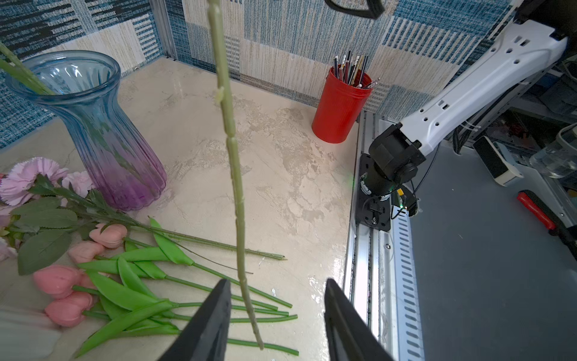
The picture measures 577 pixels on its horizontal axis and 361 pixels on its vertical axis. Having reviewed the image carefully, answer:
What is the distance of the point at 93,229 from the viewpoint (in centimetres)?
30.9

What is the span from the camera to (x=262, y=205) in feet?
1.372

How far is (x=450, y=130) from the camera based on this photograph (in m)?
0.340

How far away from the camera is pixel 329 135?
0.547 metres

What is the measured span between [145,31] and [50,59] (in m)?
0.563

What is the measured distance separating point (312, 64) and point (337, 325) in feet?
2.228

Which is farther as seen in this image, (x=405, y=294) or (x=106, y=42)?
(x=106, y=42)

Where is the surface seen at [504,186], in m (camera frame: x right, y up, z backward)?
(0.610, -0.030, -0.545)

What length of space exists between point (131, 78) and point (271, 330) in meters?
0.738

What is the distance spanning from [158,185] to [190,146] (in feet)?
0.448

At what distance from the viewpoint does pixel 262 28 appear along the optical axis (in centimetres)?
61.6

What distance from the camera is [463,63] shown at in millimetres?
518

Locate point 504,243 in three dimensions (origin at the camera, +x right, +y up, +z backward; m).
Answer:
(0.491, -0.140, -0.439)

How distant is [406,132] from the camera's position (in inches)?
14.23

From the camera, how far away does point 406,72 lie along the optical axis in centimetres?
56.8

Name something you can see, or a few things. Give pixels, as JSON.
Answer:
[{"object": "blue-and-purple glass vase", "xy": [103, 134]}]

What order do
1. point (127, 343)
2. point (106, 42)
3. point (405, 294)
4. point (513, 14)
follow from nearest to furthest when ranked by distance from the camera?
point (127, 343) < point (405, 294) < point (513, 14) < point (106, 42)

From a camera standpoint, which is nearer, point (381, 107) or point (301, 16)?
point (301, 16)
